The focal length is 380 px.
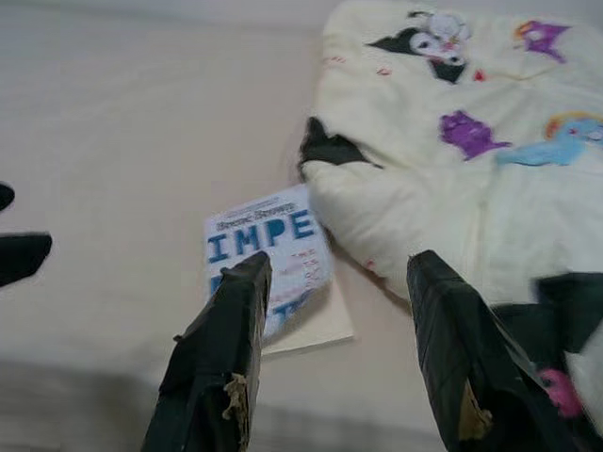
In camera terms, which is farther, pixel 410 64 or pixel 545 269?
pixel 410 64

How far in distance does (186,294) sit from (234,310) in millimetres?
376

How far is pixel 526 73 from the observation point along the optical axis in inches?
27.15

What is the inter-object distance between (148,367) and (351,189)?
0.898 ft

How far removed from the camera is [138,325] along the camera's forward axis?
40.5 centimetres

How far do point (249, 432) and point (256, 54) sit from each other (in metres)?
0.862

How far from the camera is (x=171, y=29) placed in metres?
0.913

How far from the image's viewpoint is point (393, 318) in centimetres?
40.2

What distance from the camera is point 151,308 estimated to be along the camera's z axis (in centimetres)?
41.6

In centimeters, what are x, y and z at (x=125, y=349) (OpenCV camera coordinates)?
(-18.0, 13.0, 39.1)

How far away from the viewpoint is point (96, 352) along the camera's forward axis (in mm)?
392

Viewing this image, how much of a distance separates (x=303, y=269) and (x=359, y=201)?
0.095 m

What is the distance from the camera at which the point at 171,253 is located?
1.515ft

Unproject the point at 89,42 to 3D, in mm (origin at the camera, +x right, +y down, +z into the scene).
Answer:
(-484, -413, 867)

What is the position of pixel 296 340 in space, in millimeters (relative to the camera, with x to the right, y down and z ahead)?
(-5, 118, 386)

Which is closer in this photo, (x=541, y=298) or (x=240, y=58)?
(x=541, y=298)

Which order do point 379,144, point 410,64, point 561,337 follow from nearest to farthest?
point 561,337, point 379,144, point 410,64

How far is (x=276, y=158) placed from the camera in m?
0.577

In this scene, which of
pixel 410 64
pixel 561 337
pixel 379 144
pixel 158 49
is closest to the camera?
pixel 561 337

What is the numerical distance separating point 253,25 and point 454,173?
0.706m

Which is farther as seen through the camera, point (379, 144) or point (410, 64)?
point (410, 64)

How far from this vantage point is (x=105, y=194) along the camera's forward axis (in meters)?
0.528

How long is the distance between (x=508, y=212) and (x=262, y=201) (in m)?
0.277
